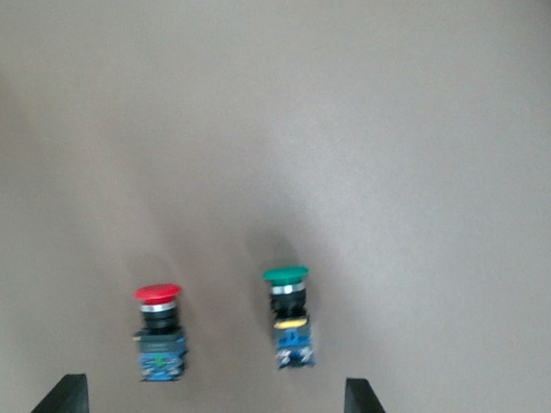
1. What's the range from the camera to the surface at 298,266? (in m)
0.356
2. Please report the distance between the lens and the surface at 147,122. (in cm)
39.0
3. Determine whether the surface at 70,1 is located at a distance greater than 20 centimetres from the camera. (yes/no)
Yes.
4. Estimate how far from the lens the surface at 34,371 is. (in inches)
15.4
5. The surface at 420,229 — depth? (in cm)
36.9
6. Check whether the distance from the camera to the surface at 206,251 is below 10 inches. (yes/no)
No.
